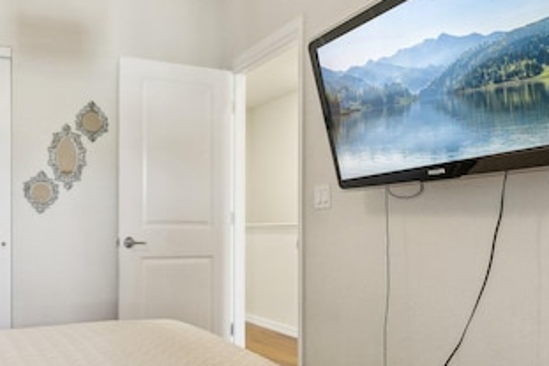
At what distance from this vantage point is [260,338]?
15.2 ft

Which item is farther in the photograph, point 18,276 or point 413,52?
point 18,276

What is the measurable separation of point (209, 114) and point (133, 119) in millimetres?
535

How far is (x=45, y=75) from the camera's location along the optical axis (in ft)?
9.68

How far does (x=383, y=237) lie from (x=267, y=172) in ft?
10.9

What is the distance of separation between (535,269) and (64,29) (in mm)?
2784

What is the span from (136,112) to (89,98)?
1.06 ft

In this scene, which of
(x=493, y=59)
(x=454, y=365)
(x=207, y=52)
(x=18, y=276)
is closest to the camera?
(x=493, y=59)

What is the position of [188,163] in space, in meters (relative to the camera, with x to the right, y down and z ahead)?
(-0.59, -0.13, 3.28)

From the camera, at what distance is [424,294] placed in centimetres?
214

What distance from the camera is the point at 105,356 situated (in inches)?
53.0

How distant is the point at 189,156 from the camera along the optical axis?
10.8 feet

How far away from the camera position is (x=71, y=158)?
9.80 feet

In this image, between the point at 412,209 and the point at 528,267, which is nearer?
the point at 528,267

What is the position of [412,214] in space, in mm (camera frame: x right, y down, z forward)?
(539, 142, 2230)

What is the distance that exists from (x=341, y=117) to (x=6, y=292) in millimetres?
2115

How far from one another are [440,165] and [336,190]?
0.75 m

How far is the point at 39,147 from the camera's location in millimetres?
2888

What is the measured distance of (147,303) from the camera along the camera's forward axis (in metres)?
3.02

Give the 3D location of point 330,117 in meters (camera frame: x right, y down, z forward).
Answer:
(0.22, -0.28, 2.33)

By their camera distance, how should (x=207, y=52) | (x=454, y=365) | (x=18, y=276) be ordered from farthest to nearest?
(x=207, y=52)
(x=18, y=276)
(x=454, y=365)

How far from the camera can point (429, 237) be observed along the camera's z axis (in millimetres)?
2148

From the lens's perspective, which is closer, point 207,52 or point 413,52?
point 413,52
